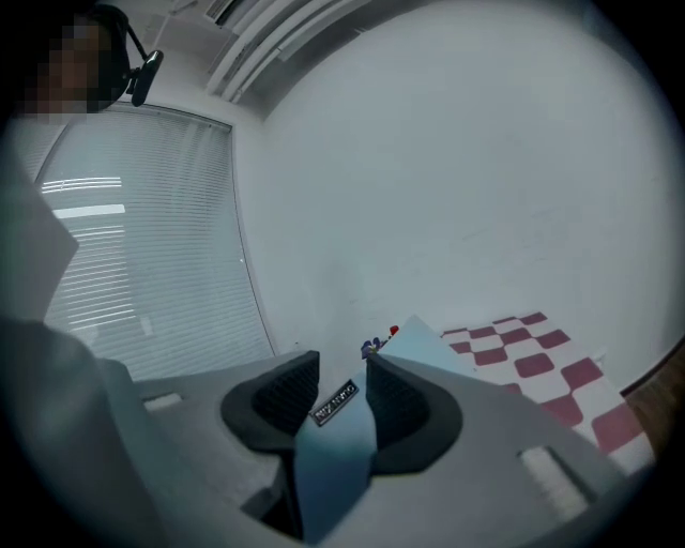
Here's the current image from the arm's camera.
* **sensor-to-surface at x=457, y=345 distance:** 41.6 centimeters.
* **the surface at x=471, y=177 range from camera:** 41.3 centimeters.
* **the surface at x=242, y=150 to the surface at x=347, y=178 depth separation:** 11.9 centimeters.
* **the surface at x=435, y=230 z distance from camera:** 51.4 centimeters.
